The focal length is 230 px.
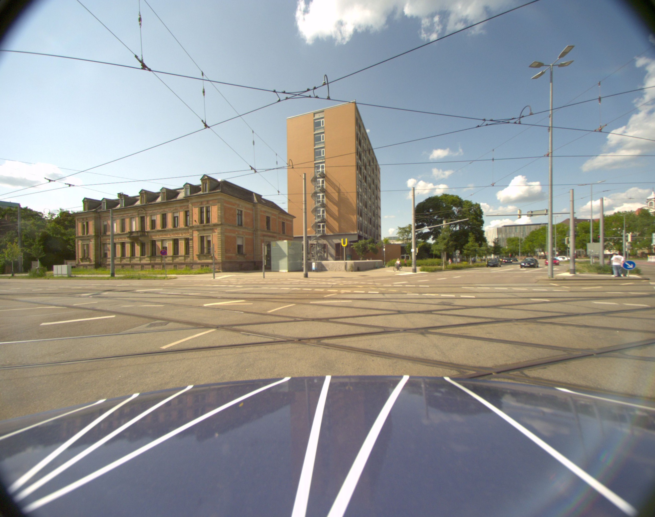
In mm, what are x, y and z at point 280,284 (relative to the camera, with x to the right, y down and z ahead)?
(-3380, 1669, 16135)

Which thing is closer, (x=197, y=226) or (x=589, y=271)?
(x=589, y=271)

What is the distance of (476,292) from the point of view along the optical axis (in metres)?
11.4

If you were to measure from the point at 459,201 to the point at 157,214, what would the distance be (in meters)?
71.0

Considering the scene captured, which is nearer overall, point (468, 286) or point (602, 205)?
point (468, 286)

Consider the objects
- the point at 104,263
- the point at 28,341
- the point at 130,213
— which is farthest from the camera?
the point at 104,263

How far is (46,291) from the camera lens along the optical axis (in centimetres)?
1410

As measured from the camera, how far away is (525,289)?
12403mm

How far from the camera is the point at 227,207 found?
106 ft

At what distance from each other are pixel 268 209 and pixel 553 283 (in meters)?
36.7

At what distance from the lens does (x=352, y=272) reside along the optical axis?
30.5 meters

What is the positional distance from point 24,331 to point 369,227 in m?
67.6

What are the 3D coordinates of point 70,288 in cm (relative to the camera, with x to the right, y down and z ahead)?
(-1748, 187, 1556)

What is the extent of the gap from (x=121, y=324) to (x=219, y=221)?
27444 millimetres

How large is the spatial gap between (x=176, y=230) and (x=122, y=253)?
47.0 feet

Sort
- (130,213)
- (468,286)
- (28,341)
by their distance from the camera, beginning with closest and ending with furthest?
(28,341)
(468,286)
(130,213)

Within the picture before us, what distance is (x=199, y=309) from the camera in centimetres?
800

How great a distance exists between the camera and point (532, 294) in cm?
1071

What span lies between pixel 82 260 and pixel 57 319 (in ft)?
173

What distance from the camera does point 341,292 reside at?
12.1 m

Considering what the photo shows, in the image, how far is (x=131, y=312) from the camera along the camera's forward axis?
775 cm

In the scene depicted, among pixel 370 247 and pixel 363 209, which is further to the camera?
pixel 363 209

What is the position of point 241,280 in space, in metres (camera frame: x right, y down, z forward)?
(-8.35, 1.83, 21.99)
